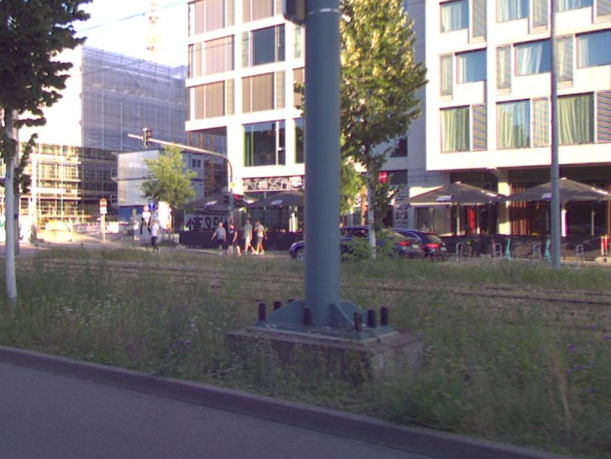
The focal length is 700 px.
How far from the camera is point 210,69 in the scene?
50.4 m

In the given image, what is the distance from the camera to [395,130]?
18477 millimetres

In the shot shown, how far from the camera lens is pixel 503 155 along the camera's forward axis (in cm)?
3770

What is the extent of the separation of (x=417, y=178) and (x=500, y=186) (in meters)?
4.69

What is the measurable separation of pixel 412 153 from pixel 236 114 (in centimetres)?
1316

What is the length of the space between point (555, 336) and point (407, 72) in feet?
38.5

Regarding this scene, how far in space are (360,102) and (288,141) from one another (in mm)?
29020

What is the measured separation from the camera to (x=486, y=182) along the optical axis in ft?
132

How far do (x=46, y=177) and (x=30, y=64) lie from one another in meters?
71.4

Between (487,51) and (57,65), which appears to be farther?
(487,51)

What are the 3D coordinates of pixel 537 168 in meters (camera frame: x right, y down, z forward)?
(11.78, -3.10, 39.05)

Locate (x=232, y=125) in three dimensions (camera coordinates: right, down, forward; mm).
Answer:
(-5165, -7135, 49140)

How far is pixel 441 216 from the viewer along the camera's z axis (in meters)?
41.6

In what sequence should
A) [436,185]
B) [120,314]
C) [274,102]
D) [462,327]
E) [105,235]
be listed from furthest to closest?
[105,235] → [274,102] → [436,185] → [120,314] → [462,327]

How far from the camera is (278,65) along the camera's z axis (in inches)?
1856

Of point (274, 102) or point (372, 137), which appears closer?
point (372, 137)

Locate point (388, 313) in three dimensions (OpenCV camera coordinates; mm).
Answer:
(788, 806, 7274)

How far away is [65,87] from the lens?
948 cm

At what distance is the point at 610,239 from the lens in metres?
37.4

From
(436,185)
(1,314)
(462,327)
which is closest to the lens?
(462,327)

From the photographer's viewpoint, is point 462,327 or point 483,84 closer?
point 462,327

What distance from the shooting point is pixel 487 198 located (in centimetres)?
3603

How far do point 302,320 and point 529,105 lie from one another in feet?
102
